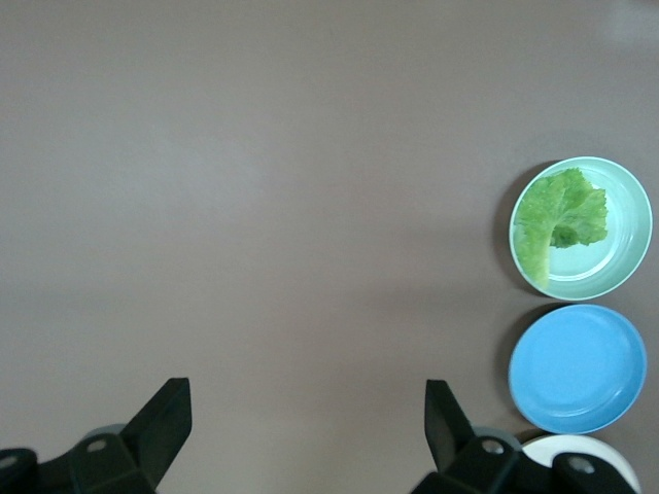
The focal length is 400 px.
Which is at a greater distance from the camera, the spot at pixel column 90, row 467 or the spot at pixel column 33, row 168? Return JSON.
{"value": "spot at pixel column 33, row 168"}
